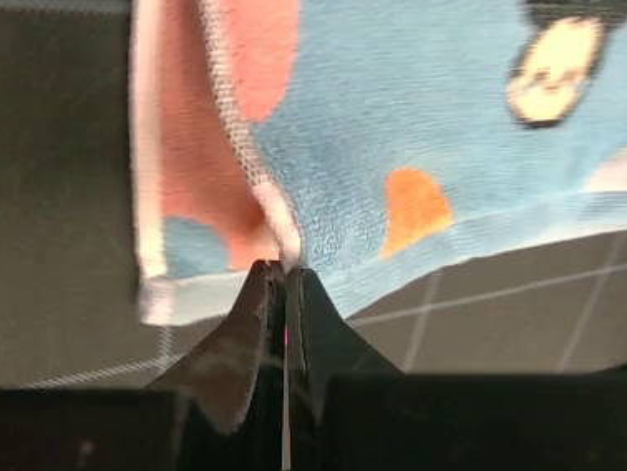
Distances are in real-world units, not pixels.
Input: Measure how far the spot at pixel (181, 322) and the spot at pixel (388, 30) are from each other.
Output: 10.4 cm
Input: Measure how far the spot at pixel (561, 186) and the spot at pixel (583, 247) are from each other.
Output: 5.3 cm
Input: Measure how far the spot at pixel (213, 370) and the spot at pixel (214, 360) are from each other.
Output: 0.4 cm
Input: How far from the camera would you say the spot at pixel (583, 247) is?
Output: 28.9 cm
Input: Say whether the spot at pixel (17, 165) sits closer to the lens than the spot at pixel (388, 30) does.
Output: Yes
